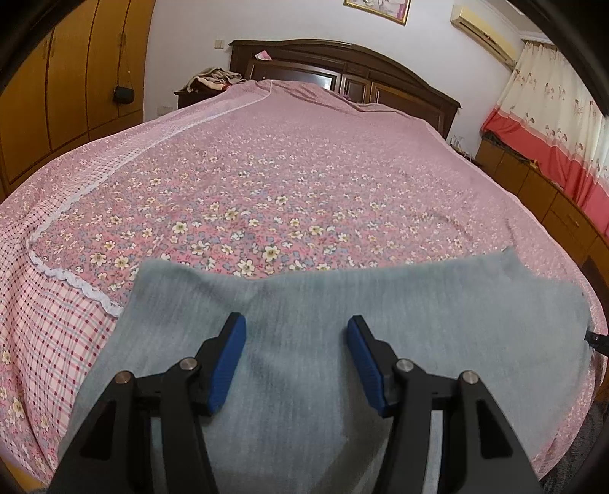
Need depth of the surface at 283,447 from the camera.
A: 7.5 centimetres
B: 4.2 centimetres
A
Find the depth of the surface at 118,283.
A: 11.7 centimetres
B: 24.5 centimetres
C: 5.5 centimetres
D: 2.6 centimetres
A
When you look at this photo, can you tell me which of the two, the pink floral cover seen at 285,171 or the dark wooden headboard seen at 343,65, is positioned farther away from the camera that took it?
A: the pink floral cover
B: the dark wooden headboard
B
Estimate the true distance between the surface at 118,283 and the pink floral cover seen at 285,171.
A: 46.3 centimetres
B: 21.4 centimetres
B
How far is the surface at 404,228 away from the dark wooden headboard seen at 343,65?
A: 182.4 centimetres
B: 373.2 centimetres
A
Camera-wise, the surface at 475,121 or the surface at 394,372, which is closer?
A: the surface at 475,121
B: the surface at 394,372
B
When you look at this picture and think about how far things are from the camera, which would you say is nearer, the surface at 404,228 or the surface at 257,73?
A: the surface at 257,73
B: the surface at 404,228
B
